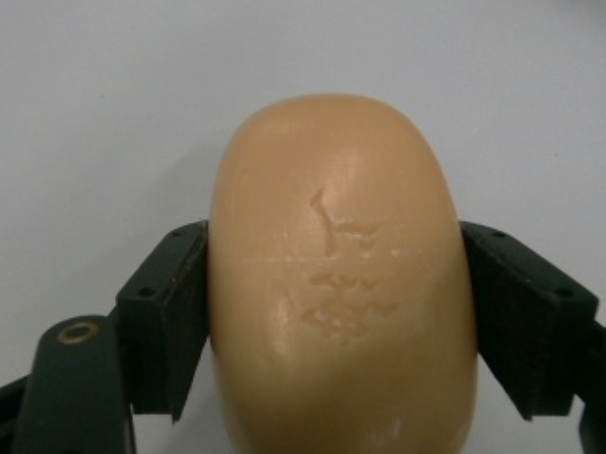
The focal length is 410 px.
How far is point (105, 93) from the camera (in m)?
0.155
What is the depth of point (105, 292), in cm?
13.0
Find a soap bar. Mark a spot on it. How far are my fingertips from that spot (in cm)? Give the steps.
Where the fingertips would meet: at (327, 250), depth ≈ 11.2 cm
Soap bar: at (341, 307), depth ≈ 7.3 cm
Forward = object depth − fingertip depth = 7.3 − 11.2 = -3.9 cm
Right of the fingertips ≈ -0.1 cm
Down from the fingertips ≈ 0.8 cm
Distance = √(forward² + right² + down²) = √((-3.9)² + (-0.1)² + 0.8²) = 4.0 cm
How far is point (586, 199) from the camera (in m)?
0.143
